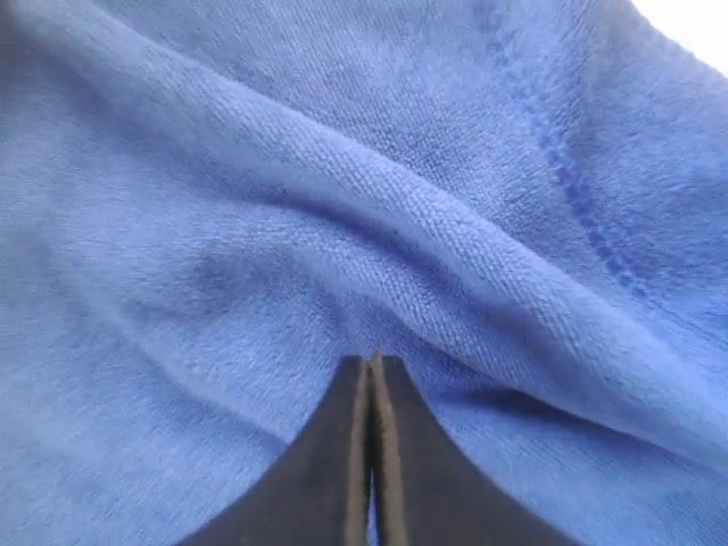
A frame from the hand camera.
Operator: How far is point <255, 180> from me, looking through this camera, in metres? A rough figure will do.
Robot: 0.14 m.
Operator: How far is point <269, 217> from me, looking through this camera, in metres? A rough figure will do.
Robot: 0.14 m.
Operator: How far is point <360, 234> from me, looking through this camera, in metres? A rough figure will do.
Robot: 0.14 m.
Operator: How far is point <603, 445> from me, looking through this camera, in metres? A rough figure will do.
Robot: 0.14 m.
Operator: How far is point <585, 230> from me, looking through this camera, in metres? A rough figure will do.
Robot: 0.14 m.
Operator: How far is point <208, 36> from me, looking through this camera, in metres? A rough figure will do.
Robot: 0.15 m.
